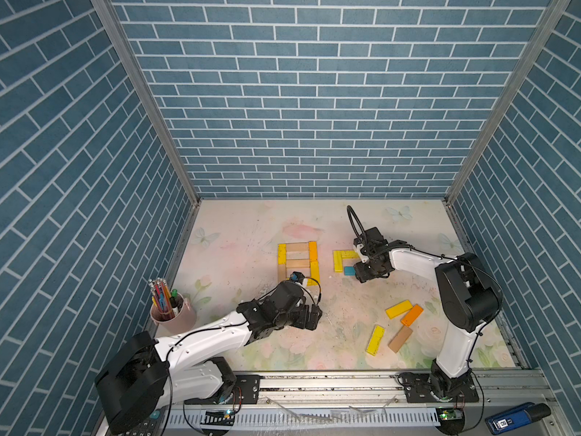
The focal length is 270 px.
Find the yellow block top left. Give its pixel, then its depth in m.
(282, 248), 1.044 m
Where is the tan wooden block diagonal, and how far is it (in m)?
(289, 262), 1.011 m
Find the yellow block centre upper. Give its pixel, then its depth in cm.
(315, 268), 99.4 cm
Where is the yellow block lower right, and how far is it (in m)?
(373, 344), 0.827 m
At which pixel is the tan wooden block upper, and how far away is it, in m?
(291, 247), 1.056 m
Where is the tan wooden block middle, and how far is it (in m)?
(282, 270), 0.989 m
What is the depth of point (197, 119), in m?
0.971
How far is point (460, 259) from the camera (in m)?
0.551
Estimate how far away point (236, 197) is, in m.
1.291
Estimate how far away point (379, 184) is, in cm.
122.3
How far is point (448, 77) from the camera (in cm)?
86.1
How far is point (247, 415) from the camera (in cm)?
71.8
